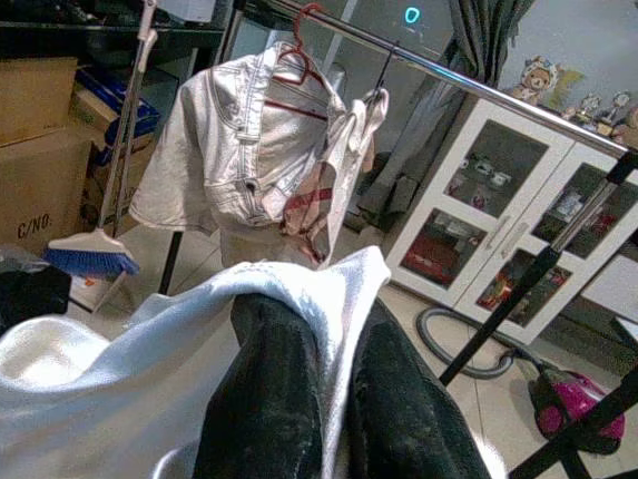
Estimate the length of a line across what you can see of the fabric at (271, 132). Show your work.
Real size ≈ 40.4 cm
Opposite edges: (223, 247), (301, 63)
Size in pixels = √((301 − 223)² + (247 − 63)²) = 200 px
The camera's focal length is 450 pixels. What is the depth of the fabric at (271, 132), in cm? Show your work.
Depth = focal length × real size / size in pixels = 450 × 40.4 / 200 = 90.9 cm
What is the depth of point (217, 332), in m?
0.102
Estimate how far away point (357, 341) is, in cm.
7.3
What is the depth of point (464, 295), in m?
1.754
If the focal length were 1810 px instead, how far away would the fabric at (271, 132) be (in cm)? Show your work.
Depth = focal length × real size / size in pixels = 1810 × 40.4 / 200 = 365.6 cm
